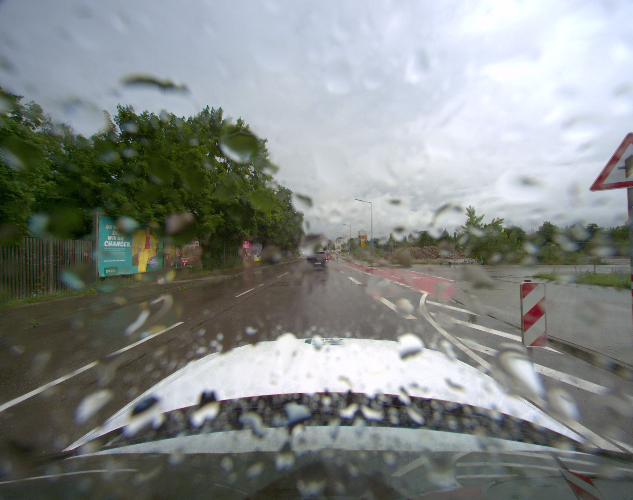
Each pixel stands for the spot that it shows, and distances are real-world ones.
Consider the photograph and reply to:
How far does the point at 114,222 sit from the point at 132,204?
1036mm

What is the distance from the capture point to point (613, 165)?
3293mm

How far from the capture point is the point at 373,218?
1551 inches

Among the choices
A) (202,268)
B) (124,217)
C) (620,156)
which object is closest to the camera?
(620,156)

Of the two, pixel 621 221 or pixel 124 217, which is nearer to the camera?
pixel 621 221

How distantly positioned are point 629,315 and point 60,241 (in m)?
16.0

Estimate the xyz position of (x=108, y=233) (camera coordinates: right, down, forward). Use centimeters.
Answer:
(-898, -65, 1001)

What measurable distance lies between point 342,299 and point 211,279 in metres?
9.00

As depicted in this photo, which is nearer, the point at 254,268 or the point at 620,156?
the point at 620,156

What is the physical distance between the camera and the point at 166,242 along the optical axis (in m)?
13.4

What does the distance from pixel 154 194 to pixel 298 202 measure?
36917 mm

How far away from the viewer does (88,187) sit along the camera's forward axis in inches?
381

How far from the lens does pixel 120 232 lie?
1055 cm

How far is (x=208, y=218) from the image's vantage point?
46.3 feet

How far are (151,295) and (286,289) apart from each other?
16.0 feet

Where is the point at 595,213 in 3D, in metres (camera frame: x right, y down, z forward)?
(4.19, -0.54, 3.62)

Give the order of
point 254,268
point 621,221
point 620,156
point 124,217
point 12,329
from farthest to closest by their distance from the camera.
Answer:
point 254,268, point 124,217, point 12,329, point 621,221, point 620,156

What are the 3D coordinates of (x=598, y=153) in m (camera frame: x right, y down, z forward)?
(4.06, -1.37, 3.47)

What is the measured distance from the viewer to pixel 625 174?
325 cm

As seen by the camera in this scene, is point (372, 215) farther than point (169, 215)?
Yes

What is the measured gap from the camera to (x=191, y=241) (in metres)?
15.9

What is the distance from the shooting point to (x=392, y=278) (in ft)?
42.7

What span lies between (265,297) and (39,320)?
517 cm
